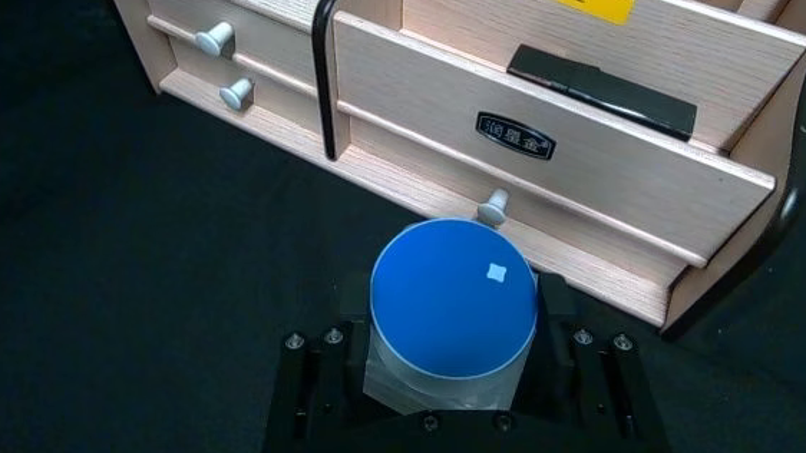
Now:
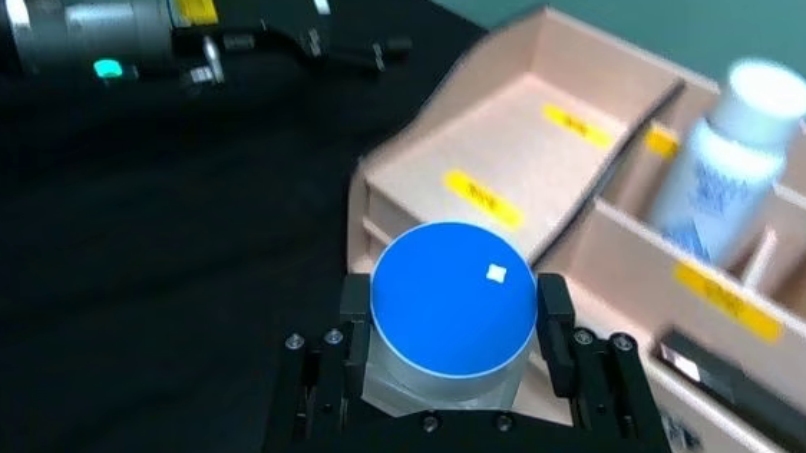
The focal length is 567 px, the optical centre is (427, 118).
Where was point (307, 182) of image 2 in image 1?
[97, 8]
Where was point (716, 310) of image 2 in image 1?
[562, 6]
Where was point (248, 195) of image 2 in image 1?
[19, 34]
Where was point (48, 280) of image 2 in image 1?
out of view
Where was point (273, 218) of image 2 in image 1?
[54, 52]
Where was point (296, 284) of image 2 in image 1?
[90, 114]
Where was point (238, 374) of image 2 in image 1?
[22, 222]
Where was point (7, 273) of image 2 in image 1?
out of view
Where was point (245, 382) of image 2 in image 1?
[33, 228]
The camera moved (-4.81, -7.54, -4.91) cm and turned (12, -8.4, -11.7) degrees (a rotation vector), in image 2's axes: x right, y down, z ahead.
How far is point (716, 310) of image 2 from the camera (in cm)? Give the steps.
In image 1: (562, 6)
Lens distortion: small
With the camera's turn undone = (562, 6) rotated by (-12, 8.4, 11.7) degrees = (659, 162)
Shift in y = 162 - 310 = -148 px
Pixels from centre = 162 - 118 = 44 px
Depth = (focal length * move down - pixels from centre * move ahead) / shift = (567 * (-7.54) - 44 * (-4.91)) / (-148) = (-4275.18 - (-216.04)) / (-148) = -4059.14 / (-148) = 27.4 cm
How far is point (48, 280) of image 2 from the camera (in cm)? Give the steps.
In image 1: out of view, so can't triangulate
Estimated depth ≈ 33.7 cm
